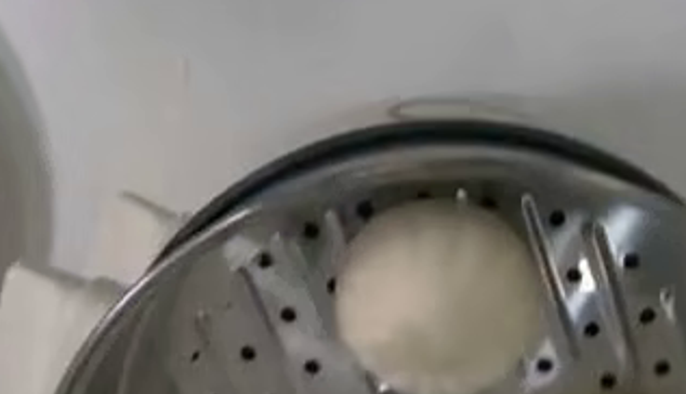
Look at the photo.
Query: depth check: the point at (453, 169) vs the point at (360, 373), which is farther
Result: The more distant is the point at (360, 373).
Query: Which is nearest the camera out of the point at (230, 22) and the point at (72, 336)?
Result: That's the point at (72, 336).
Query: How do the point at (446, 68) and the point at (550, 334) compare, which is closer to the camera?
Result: It's the point at (550, 334).
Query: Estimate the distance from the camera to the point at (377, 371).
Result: Approximately 25.8 centimetres.
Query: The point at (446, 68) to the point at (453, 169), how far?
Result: Just about 18.9 centimetres.
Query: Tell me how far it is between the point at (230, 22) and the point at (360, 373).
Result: Around 21.4 centimetres, point to point.
